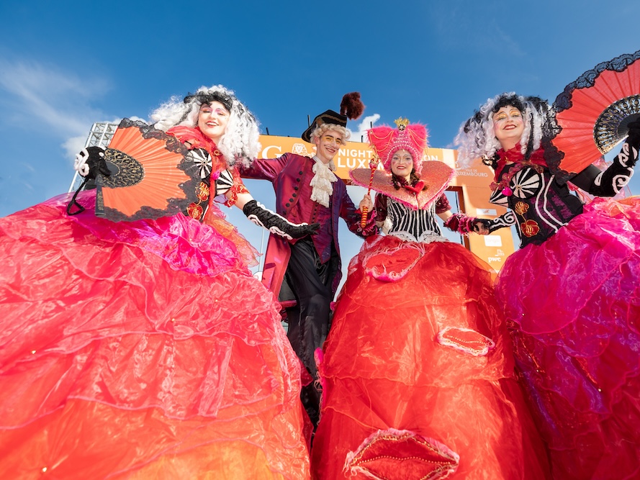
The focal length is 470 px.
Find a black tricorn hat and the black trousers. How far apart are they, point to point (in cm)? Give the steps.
Black tricorn hat: at (337, 118), depth ~ 261.6 cm
Black trousers: at (309, 311), depth ~ 221.5 cm
Offset in the image plane ~ 101.9 cm
Depth offset = 261.6 - 221.5 = 40.1 cm
Straight-line distance = sqrt(offset in the image plane**2 + depth offset**2) = sqrt(101.9**2 + 40.1**2) = 109.5 cm
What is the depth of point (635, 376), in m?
1.395
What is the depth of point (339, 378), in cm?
167.5
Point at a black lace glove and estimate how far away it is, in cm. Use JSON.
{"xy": [277, 222], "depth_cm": 223.7}
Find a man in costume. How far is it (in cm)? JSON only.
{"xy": [309, 253], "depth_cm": 238.8}
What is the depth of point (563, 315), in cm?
159.6
